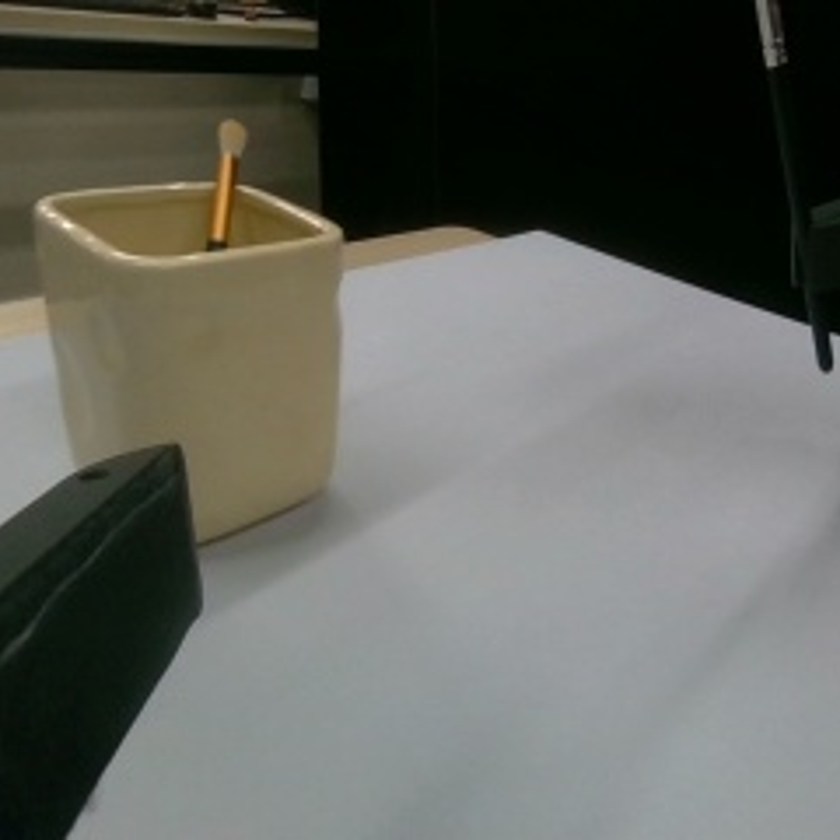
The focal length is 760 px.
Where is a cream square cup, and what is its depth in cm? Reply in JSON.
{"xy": [194, 344], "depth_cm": 23.0}
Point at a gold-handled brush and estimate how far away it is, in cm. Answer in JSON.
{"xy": [222, 180], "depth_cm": 29.1}
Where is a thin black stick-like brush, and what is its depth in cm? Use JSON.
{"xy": [792, 173], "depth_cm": 24.8}
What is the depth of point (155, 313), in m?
0.22
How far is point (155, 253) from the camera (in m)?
0.29
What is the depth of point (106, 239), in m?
0.27
